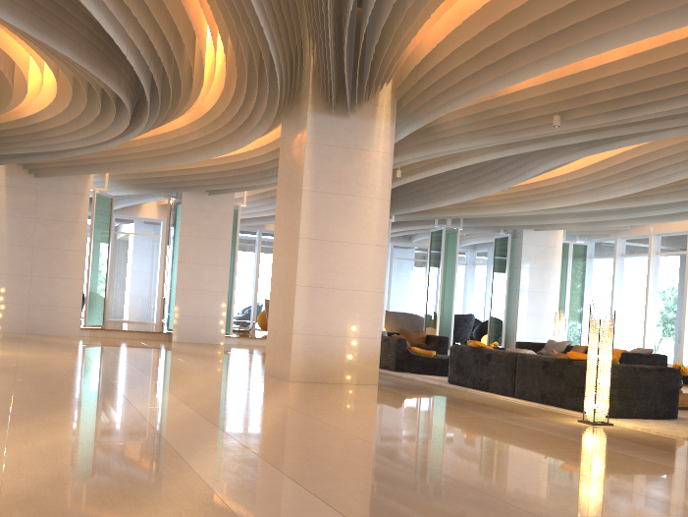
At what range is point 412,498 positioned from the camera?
4454 mm

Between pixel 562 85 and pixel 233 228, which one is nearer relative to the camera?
pixel 562 85

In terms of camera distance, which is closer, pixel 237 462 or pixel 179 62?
pixel 237 462

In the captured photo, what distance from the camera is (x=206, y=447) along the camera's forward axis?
18.3 feet

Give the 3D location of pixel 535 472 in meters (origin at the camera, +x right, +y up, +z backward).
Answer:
(1.23, -1.37, -5.55)

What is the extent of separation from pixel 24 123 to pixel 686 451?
12.4 metres

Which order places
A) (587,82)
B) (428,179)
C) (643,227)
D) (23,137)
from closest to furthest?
(587,82), (23,137), (428,179), (643,227)

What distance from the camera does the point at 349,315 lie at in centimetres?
1156

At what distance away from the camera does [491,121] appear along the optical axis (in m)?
12.3

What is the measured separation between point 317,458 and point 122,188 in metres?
17.0

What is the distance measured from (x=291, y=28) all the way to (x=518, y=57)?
2.39m

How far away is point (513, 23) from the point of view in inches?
337

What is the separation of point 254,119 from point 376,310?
3482mm

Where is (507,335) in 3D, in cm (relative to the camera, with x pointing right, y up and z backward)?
(448, -211, -2384)

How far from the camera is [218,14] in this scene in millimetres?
9489

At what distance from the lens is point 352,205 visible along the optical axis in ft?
38.2

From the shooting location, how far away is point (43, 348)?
1454 cm

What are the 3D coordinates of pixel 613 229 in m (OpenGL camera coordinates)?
(7.23, 0.76, -23.59)

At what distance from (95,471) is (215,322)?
1612cm

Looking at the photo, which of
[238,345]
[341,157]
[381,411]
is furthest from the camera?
[238,345]

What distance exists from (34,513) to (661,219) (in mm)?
18542

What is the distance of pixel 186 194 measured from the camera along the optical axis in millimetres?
20490

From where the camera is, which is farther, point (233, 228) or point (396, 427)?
point (233, 228)
